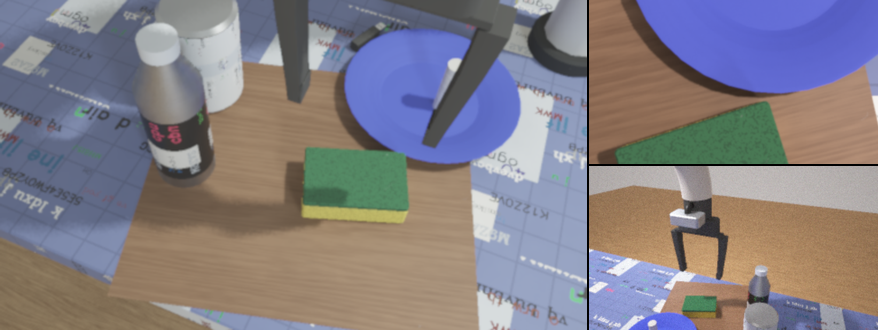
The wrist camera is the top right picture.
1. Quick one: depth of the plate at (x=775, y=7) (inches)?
Around 11.0 in.
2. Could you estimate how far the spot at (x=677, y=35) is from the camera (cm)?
Around 26.2 cm.
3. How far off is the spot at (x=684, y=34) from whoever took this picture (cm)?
Around 26.4 cm.
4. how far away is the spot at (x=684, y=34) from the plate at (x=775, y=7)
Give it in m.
Around 0.060 m.
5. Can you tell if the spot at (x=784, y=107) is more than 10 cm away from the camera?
Yes.
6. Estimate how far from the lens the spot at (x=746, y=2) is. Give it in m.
Around 0.278 m.
